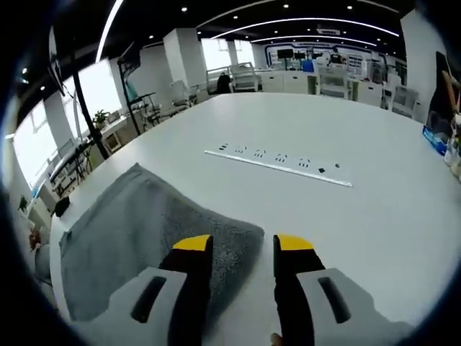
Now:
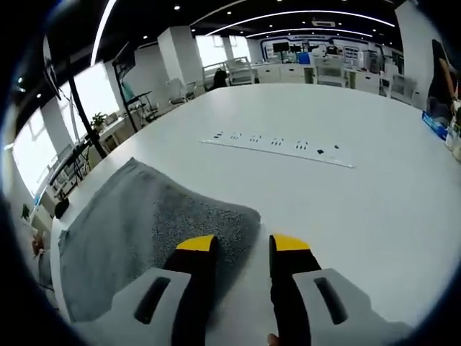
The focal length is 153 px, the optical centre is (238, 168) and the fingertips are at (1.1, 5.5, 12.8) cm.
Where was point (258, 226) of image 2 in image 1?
[262, 241]
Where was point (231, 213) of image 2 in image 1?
[237, 229]
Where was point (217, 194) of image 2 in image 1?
[224, 210]
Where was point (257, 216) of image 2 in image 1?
[261, 232]
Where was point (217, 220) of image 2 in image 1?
[224, 235]
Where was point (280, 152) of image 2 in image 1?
[283, 169]
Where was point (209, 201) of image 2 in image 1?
[216, 216]
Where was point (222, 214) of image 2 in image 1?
[228, 229]
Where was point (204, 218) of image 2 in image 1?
[212, 232]
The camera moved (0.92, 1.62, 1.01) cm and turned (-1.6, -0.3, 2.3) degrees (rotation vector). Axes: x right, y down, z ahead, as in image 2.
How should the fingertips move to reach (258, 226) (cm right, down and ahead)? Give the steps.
In image 1: (262, 241)
Lens distortion: too large to triangulate
Estimated depth: about 13.6 cm
Right of the camera: about 1.8 cm
Down from the camera: about 5.5 cm
Offset = (right, down, depth) - fingertips = (1.8, 5.5, 13.6) - (1.1, 5.5, 12.8) = (0.7, 0.0, 0.8) cm
If I closed now, would that point be between the fingertips? maybe
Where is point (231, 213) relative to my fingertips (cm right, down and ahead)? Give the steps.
In image 1: (237, 229)
Lens distortion: too large to triangulate
Estimated depth: about 14.2 cm
Right of the camera = (x - centre x) * depth / focal length = (231 - 238) * 14.2 / 153 = -0.6 cm
Down from the camera = (y - centre y) * depth / focal length = (213 - 168) * 14.2 / 153 = 4.2 cm
Offset = (right, down, depth) - fingertips = (-0.6, 4.2, 14.2) - (1.1, 5.5, 12.8) = (-1.7, -1.3, 1.4) cm
If I closed now, would that point be between the fingertips? maybe
